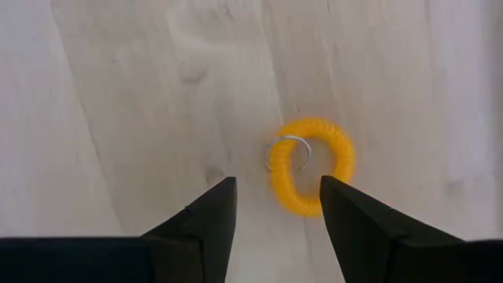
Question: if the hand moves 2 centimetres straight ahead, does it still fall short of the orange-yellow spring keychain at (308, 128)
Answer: Yep.

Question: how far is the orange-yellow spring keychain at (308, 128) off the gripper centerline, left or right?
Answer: 0.7 inches right.

